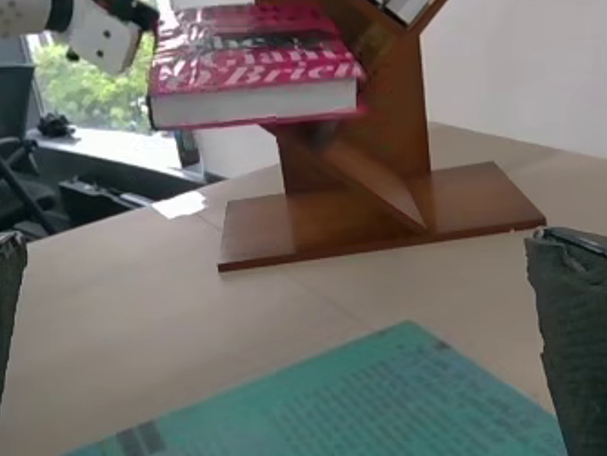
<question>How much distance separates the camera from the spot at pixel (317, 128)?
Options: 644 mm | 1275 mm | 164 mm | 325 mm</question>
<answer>644 mm</answer>
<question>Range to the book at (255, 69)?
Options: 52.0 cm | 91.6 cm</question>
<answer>52.0 cm</answer>
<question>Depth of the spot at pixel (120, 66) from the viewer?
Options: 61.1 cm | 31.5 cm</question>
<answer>61.1 cm</answer>
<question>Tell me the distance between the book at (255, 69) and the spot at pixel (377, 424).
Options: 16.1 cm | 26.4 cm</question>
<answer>26.4 cm</answer>
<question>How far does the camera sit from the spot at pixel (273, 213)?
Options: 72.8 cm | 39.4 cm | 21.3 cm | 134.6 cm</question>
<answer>72.8 cm</answer>
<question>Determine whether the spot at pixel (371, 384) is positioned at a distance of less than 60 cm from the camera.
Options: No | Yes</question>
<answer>Yes</answer>
